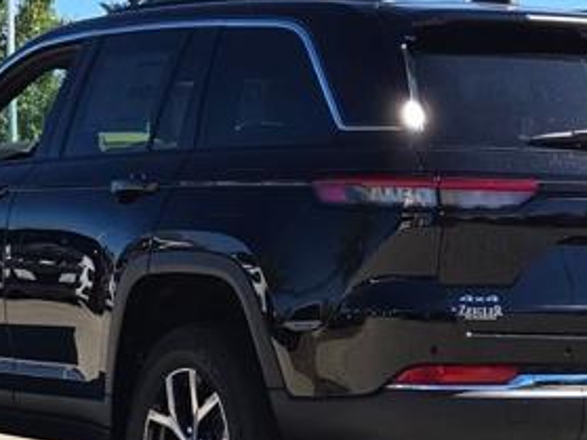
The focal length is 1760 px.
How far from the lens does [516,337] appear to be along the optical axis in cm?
523

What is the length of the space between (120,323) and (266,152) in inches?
35.1

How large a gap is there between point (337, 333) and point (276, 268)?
1.03 feet

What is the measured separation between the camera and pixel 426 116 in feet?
17.7

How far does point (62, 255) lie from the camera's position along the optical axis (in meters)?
6.44

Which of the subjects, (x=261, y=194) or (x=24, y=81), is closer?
(x=261, y=194)

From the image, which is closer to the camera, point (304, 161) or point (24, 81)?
point (304, 161)

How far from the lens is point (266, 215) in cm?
551

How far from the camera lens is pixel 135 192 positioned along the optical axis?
6107 millimetres

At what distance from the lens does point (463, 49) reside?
18.4ft

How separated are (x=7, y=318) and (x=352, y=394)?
6.54 feet

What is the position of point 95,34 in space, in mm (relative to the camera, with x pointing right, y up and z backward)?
(-766, 717, -6859)

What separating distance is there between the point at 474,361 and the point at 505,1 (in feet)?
5.12

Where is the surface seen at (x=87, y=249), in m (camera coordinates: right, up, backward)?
(-0.74, -0.11, -6.30)

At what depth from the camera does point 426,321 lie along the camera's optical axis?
5.18 m

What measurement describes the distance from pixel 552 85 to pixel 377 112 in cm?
62

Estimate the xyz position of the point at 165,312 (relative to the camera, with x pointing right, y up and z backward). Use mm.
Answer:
(-448, -323, -6154)

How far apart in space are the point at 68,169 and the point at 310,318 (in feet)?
5.37

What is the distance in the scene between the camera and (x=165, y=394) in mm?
5928

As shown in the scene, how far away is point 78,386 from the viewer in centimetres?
638

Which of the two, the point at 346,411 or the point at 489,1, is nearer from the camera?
the point at 346,411
